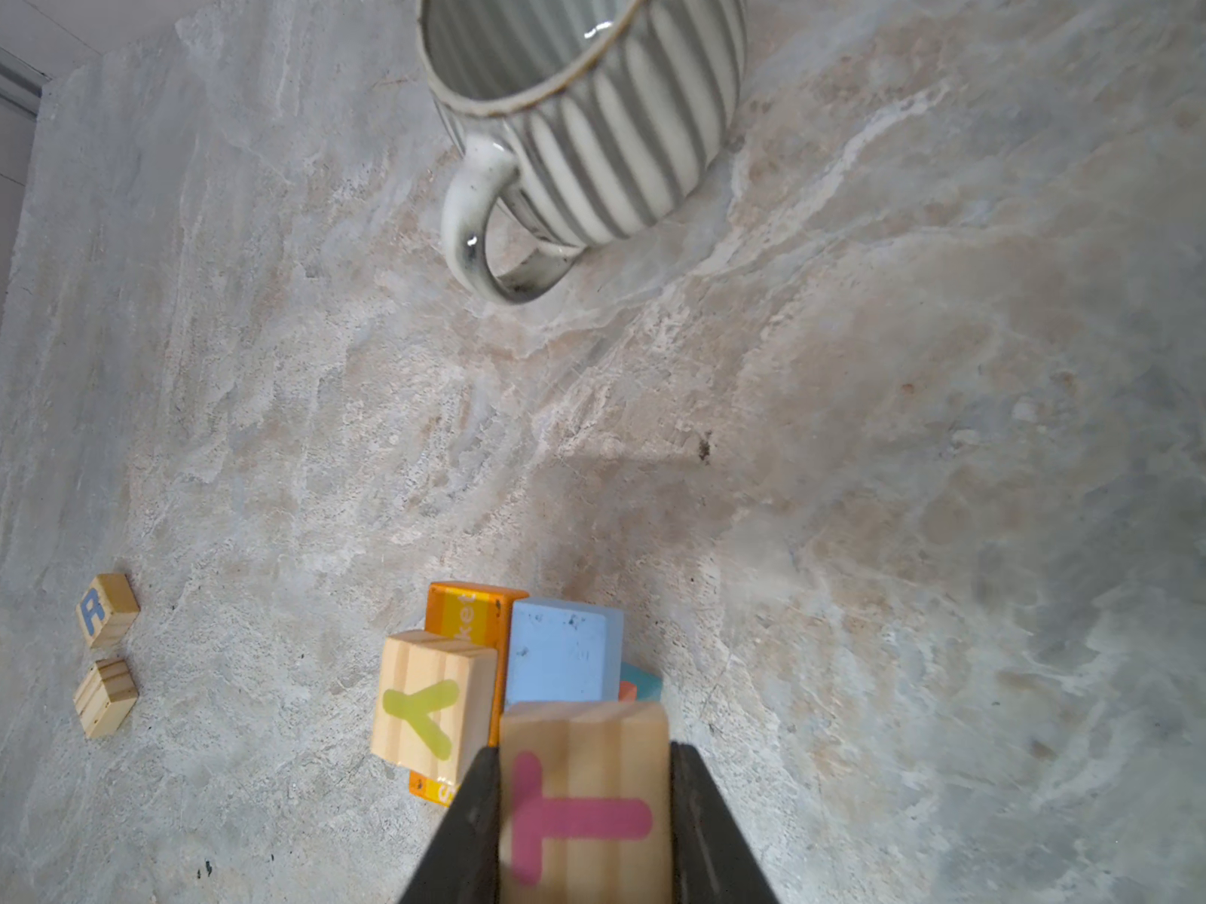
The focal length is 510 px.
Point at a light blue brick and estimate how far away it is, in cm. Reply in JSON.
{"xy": [566, 638], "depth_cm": 13.4}
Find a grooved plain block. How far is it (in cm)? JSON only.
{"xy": [581, 755], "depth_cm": 8.9}
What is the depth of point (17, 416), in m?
0.399
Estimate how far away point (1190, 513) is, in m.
0.134
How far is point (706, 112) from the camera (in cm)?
15.3
